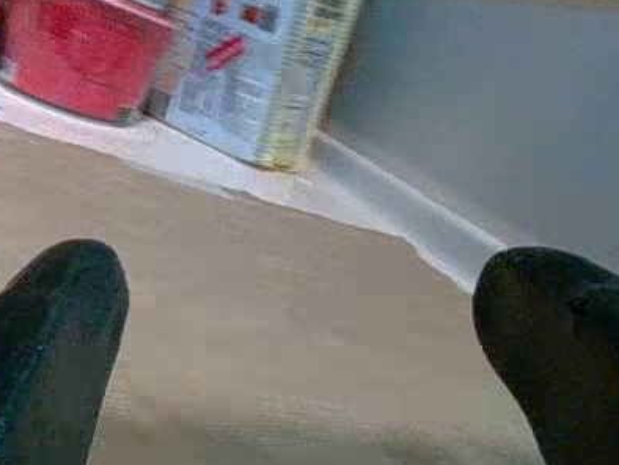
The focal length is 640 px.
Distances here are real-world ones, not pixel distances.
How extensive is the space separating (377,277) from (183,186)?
0.416 feet

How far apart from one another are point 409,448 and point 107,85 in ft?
1.110

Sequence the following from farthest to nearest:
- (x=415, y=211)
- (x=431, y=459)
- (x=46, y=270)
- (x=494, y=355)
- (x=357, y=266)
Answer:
(x=415, y=211), (x=357, y=266), (x=431, y=459), (x=494, y=355), (x=46, y=270)

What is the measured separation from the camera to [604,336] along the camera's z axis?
0.245 ft

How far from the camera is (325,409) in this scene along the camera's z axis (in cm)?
19.9

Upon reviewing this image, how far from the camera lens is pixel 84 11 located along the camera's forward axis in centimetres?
40.5

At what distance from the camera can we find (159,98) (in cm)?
55.4

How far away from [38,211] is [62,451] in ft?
0.625

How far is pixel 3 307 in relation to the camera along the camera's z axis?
0.235 ft

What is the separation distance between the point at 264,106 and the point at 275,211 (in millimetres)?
137

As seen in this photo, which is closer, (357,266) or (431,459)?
(431,459)

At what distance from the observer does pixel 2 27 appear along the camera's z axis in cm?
46.6

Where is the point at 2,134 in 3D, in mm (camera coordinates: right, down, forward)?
(-163, -52, 316)

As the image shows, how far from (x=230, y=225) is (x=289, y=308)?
0.089m

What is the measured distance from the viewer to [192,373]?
0.604 feet

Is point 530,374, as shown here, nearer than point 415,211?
Yes

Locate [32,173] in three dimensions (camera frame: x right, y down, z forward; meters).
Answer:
(-0.129, -0.027, 0.280)

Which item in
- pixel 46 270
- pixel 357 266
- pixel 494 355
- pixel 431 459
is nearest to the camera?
pixel 46 270

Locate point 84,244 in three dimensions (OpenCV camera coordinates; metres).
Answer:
(-0.034, 0.002, 0.092)

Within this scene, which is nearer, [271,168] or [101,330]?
[101,330]

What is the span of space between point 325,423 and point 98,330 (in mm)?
122

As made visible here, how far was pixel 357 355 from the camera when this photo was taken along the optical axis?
246 mm

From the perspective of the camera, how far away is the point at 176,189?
1.177 ft
